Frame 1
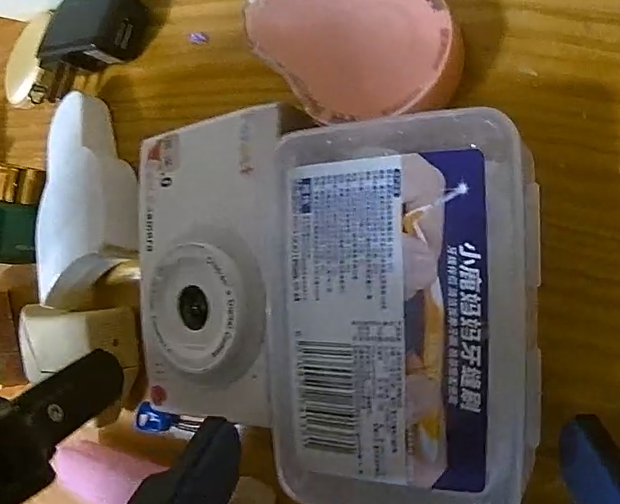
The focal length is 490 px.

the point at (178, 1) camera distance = 18.5 centimeters
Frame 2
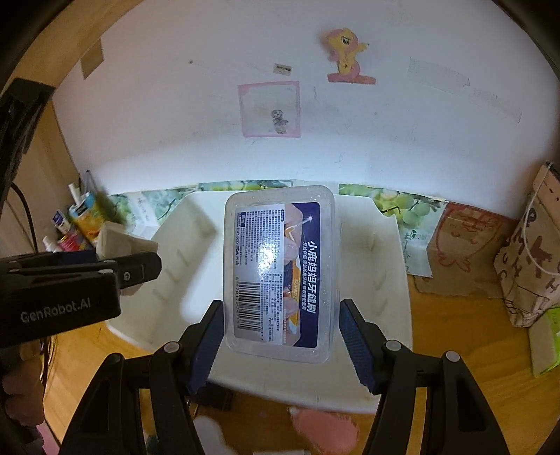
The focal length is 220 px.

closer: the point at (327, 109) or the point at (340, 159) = the point at (327, 109)
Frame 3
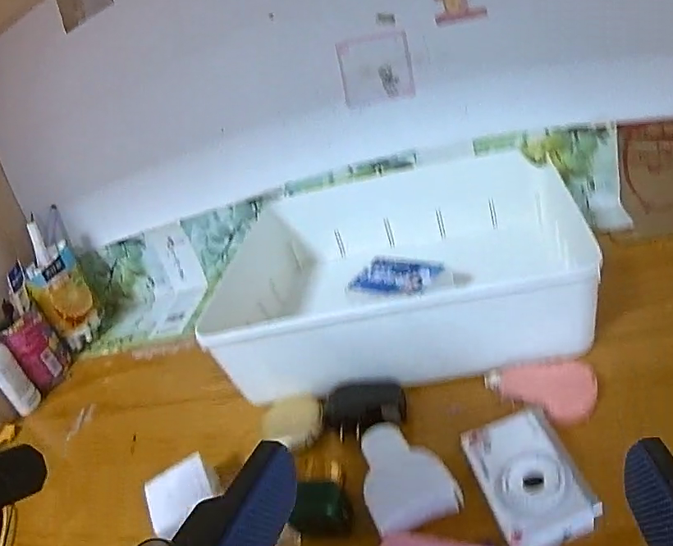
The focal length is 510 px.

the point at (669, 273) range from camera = 39.2 centimeters
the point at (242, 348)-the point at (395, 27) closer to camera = the point at (242, 348)
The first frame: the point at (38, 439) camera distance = 11.4 centimeters
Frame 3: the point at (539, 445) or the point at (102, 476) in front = the point at (539, 445)
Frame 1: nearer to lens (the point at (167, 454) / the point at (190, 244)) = the point at (190, 244)
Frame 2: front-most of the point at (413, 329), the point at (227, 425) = the point at (227, 425)
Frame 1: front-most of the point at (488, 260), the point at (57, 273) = the point at (488, 260)
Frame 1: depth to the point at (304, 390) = 10.8 centimeters
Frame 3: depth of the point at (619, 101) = 45.3 centimeters
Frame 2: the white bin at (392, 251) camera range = 22.6 centimeters
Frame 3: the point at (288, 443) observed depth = 36.5 centimeters
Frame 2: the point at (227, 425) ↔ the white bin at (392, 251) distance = 27.3 centimeters
